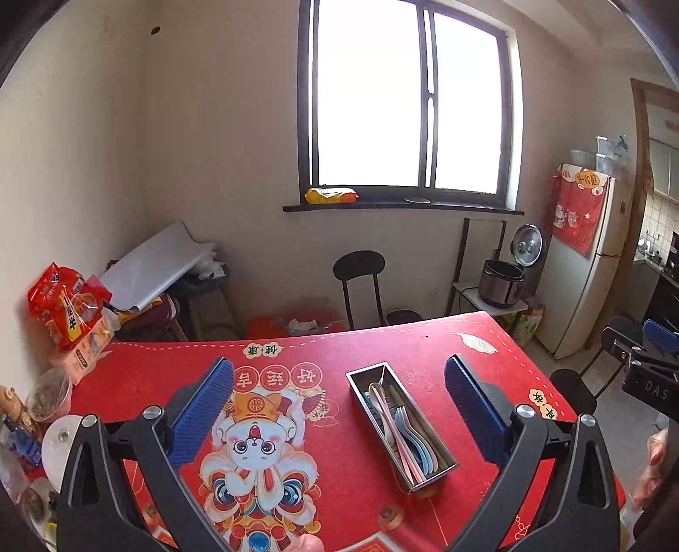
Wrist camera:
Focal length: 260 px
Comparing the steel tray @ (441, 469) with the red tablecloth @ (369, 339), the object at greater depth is the red tablecloth.
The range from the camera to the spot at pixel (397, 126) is 49 inches.
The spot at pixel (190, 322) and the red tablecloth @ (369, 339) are 34 inches apart.
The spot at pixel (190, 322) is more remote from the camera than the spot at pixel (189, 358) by 19 inches.
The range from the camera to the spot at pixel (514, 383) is 20 inches.
